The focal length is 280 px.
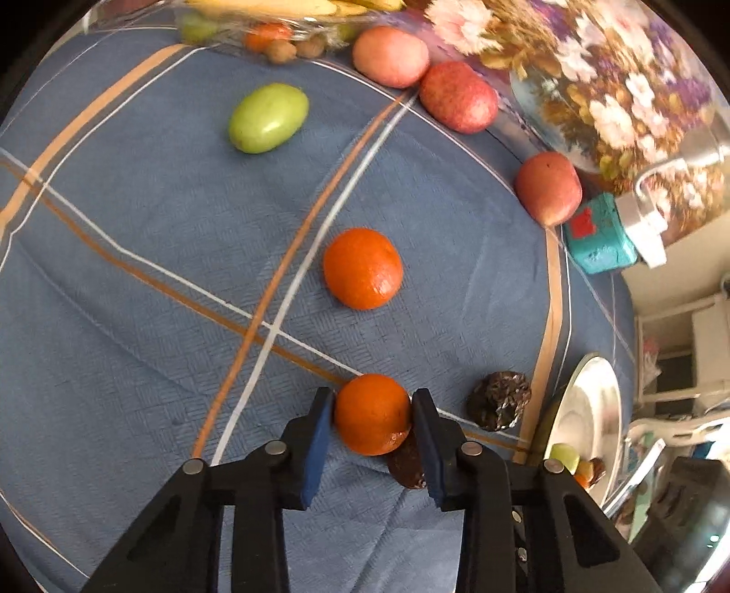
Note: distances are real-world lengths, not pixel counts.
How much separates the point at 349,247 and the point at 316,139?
9.3 cm

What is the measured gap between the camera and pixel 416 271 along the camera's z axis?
0.163 metres

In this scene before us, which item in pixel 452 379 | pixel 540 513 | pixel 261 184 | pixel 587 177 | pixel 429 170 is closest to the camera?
pixel 540 513

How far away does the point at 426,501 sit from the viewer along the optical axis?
5.58 inches

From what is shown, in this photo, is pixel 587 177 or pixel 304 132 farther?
pixel 587 177

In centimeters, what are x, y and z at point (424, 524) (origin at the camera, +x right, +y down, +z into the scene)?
(3.4, 12.7, 13.8)

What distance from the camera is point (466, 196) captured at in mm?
194

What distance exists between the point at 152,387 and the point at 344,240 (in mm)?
111

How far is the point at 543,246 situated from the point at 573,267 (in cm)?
7.8

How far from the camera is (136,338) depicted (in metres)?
0.095

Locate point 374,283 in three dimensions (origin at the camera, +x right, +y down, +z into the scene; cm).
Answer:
(0.2, -1.6, 12.2)

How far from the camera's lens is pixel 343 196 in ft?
0.498

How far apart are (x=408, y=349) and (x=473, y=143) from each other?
224 millimetres

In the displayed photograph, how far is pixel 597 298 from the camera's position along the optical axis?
29.3cm

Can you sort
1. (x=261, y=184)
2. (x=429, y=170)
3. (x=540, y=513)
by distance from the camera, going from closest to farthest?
1. (x=540, y=513)
2. (x=261, y=184)
3. (x=429, y=170)

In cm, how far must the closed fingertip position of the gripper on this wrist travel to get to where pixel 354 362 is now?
1.7

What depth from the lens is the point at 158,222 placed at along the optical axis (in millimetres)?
106

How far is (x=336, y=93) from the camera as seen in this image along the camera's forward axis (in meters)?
0.164

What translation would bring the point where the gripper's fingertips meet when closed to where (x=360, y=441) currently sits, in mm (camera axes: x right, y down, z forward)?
(-3, 15, -24)

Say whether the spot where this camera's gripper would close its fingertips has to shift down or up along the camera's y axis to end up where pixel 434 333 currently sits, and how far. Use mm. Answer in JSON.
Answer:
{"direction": "up", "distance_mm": 27}

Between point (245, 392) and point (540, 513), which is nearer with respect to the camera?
point (540, 513)

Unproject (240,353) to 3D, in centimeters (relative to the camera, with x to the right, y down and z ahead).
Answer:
(-5.8, 1.5, 11.6)

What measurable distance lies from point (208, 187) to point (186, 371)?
0.095m

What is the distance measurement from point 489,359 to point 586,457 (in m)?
0.237

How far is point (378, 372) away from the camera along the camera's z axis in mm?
143

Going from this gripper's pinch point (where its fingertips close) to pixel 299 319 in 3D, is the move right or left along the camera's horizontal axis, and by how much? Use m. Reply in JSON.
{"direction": "left", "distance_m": 0.033}

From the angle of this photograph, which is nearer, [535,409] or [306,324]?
[306,324]
